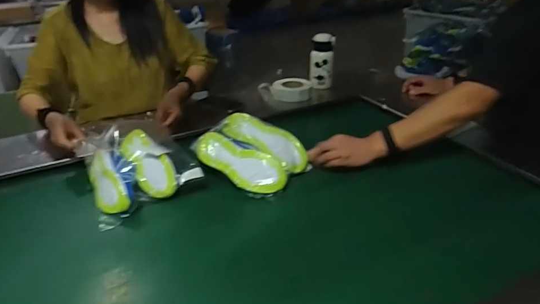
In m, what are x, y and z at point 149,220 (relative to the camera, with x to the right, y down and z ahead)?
(-0.266, 0.151, 0.818)

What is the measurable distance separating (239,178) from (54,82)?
70.0 cm

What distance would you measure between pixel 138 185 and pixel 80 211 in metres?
0.14

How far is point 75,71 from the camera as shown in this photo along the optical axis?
1129 millimetres

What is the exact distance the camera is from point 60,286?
72.6 cm

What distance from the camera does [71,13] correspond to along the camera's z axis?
1.13 meters

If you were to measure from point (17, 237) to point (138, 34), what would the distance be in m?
0.68

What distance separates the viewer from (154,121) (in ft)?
3.45

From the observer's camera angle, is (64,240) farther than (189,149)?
No

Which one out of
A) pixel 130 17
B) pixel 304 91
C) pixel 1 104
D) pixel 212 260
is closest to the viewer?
pixel 212 260

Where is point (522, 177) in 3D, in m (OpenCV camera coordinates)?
(0.528, 0.054, 0.782)

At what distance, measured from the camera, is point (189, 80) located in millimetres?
1171

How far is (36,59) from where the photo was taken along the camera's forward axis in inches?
42.79

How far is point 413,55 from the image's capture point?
69.62 inches

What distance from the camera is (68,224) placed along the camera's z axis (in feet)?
2.62

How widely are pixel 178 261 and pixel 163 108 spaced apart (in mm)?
437

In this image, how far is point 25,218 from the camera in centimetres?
79.2

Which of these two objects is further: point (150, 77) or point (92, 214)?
point (150, 77)

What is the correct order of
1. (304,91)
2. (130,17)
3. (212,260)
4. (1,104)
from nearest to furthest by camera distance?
(212,260)
(130,17)
(304,91)
(1,104)

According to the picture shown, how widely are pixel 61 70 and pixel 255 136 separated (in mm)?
657

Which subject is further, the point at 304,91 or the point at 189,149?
the point at 304,91

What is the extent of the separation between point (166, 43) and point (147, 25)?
7.6 centimetres

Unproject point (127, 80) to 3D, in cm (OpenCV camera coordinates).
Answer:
(-44.4, -22.4, 115.6)
